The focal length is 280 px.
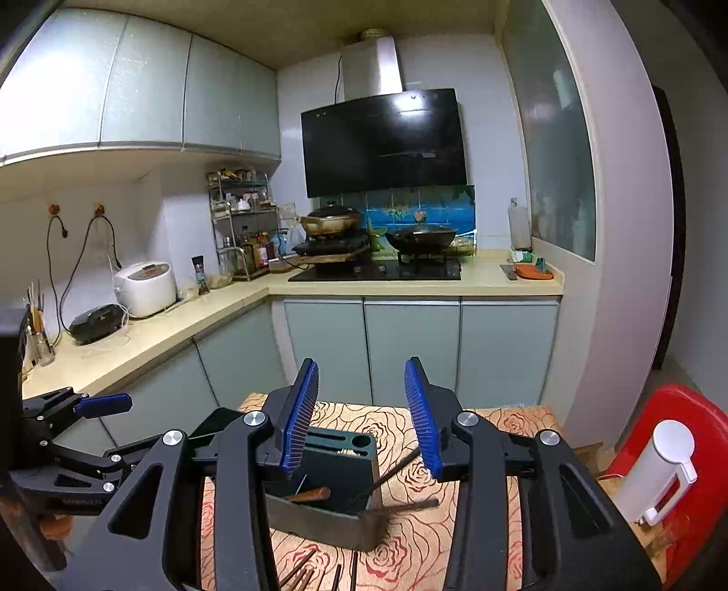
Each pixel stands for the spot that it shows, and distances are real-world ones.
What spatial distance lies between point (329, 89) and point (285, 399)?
176.5 cm

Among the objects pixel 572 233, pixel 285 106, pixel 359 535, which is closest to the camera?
pixel 359 535

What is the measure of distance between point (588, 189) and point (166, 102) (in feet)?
5.039

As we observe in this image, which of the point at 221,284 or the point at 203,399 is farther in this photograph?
the point at 221,284

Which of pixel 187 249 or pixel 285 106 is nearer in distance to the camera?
pixel 187 249

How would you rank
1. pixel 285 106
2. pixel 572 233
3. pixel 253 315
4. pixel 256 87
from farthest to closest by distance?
pixel 285 106, pixel 256 87, pixel 253 315, pixel 572 233

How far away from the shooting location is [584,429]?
65.0cm

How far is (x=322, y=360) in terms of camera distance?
1.223 m

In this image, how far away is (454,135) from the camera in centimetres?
113.0

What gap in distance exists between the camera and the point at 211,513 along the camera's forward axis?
0.925 feet

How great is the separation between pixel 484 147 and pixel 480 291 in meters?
0.842

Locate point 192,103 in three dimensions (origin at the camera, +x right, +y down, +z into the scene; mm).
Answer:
(-753, -868, 846)

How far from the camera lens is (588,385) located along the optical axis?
61.1cm

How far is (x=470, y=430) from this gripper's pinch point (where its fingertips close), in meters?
0.069

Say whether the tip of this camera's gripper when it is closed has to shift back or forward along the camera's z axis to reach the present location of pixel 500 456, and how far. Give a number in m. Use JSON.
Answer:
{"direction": "back", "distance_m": 0.074}

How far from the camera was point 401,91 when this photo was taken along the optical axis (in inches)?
45.33

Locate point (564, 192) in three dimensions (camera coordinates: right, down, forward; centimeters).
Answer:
(71.0, -37.2, 73.7)

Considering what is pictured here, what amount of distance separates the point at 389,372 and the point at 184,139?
1333mm

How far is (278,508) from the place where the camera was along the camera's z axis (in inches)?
9.17

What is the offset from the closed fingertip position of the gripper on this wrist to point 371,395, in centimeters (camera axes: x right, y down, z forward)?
(4.5, 39.6, 107.3)

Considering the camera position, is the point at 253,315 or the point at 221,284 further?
the point at 221,284

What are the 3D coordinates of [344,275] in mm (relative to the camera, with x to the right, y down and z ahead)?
(-74, -97, 1197)

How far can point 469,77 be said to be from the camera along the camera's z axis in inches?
42.44

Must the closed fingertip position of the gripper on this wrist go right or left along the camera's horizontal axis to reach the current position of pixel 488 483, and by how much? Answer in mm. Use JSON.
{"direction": "right", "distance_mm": 27}

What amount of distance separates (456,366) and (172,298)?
1.210 metres

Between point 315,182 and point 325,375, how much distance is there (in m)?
1.003

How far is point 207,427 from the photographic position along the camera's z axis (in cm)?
28.4
